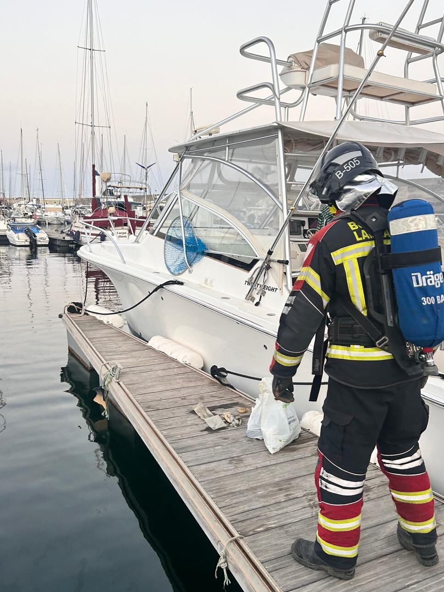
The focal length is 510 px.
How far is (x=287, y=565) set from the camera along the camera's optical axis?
2.28 metres

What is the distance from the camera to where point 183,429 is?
3.80m

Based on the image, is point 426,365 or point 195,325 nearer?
point 426,365

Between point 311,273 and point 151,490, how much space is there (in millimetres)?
2783

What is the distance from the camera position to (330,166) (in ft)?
7.27

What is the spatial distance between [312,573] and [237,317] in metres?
2.31

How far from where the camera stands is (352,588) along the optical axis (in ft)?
6.99

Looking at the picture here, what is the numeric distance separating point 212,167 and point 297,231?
1154 millimetres

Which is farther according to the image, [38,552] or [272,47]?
[272,47]

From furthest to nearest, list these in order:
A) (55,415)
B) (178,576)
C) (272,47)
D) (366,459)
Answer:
(55,415) → (272,47) → (178,576) → (366,459)

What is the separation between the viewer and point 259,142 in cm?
468

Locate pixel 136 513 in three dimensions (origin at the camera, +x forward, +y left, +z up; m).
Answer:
(3.77, 0.65, -1.65)

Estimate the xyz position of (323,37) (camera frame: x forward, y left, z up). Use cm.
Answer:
(455, -88, 224)

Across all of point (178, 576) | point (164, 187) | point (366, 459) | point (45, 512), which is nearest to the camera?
point (366, 459)

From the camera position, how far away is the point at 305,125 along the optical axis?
4.05 meters

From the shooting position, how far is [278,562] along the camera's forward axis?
2.30 metres

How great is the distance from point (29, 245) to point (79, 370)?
24.2 metres

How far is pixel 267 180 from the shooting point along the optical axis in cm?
462

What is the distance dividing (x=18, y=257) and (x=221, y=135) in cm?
2073

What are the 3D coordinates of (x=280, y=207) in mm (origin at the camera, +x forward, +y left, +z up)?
(4387, -502, 750)

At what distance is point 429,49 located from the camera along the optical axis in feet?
15.0

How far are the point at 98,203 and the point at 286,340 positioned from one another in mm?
27016
